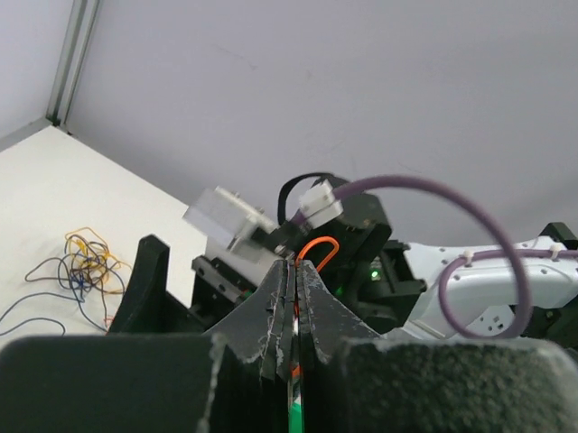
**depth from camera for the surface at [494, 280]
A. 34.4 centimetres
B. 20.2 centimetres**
A

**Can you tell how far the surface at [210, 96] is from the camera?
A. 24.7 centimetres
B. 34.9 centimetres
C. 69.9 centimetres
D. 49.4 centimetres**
C

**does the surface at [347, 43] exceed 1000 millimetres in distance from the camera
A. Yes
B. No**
B

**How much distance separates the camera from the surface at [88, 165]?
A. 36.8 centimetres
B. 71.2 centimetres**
B

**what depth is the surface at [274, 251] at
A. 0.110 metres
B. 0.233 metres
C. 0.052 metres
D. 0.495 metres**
B

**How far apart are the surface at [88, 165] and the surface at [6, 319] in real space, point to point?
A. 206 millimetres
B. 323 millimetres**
B

